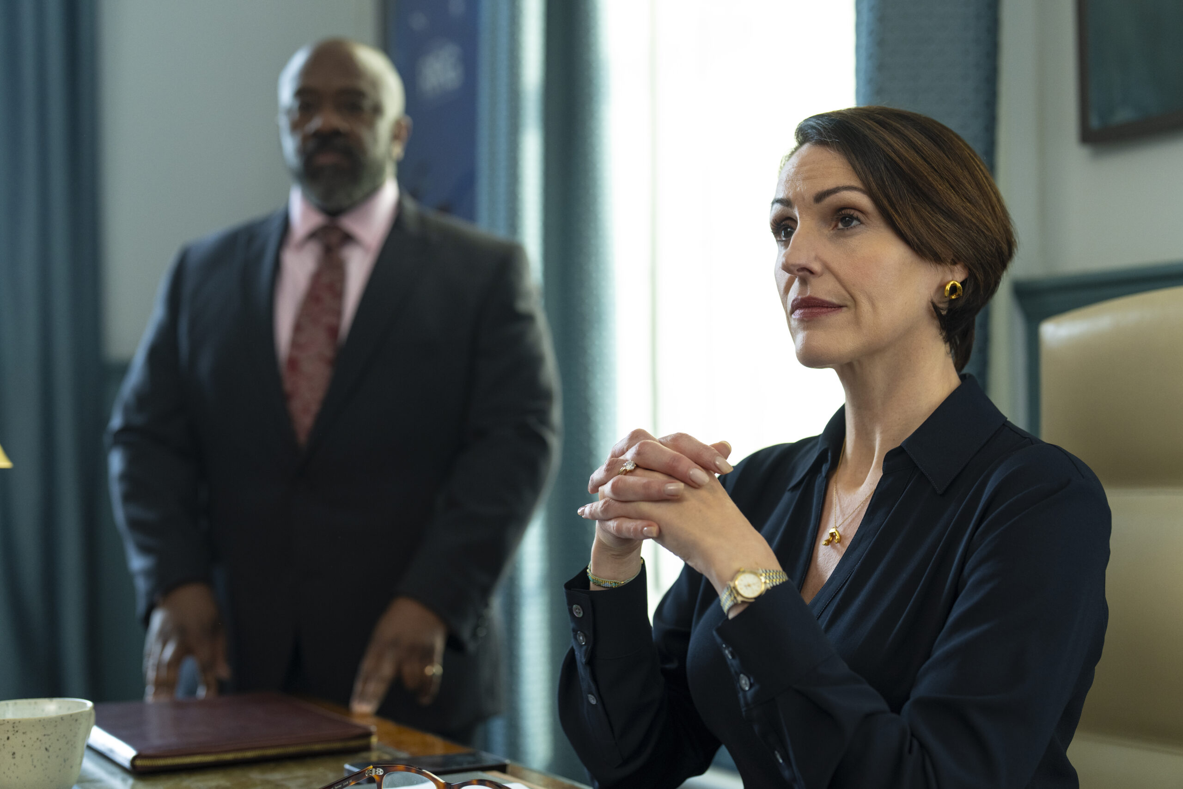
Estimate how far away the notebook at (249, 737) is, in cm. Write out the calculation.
Edge pixels: (88, 745), (371, 726)
Actual size ≈ 32.8 cm
Size in the image = √((371 - 88)² + (745 - 726)²) = 284 px
Focal length ≈ 1640 px
Distance = focal length · actual size / size in the image = 1640 · 32.8 / 284 = 189.4 cm
